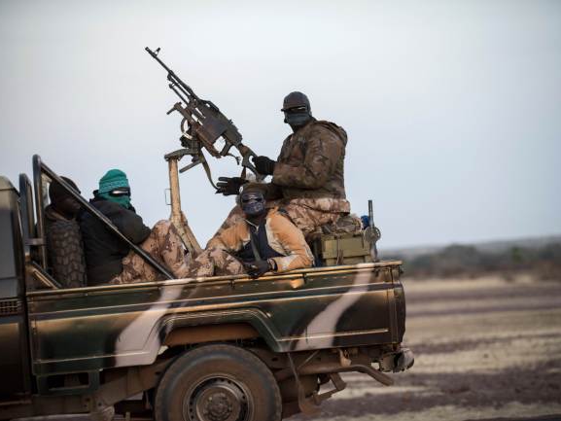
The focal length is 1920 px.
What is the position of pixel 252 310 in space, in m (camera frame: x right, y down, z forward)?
(-0.24, 0.85, 16.27)

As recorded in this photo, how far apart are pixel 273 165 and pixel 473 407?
11.2m

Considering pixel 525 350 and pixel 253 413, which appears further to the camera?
pixel 525 350

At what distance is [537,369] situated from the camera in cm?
3874

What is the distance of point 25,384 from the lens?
15820 millimetres

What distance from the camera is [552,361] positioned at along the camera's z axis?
41.2m

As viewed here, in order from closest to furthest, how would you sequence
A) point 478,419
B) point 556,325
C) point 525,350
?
point 478,419
point 525,350
point 556,325

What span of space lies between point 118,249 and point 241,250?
4.45ft

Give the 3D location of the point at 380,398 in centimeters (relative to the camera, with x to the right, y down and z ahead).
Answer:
(175, 327, 3352)

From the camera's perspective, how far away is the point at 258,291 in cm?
1635

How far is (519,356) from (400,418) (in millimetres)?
16779

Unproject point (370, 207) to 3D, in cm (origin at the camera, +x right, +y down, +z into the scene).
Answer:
(83, -3, 1760)

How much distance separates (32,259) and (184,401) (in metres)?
1.75

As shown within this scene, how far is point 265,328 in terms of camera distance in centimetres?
1625

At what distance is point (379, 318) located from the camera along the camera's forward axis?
16.6 metres

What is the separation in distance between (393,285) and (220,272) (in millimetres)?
1606

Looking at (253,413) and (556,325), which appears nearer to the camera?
(253,413)

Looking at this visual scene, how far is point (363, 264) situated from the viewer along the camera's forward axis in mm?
16480

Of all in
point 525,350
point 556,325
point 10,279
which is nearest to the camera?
point 10,279

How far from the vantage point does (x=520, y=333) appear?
5423 cm

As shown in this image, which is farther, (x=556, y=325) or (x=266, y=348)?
(x=556, y=325)

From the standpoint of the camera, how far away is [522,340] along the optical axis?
50.4 m

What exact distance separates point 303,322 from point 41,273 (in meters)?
2.27
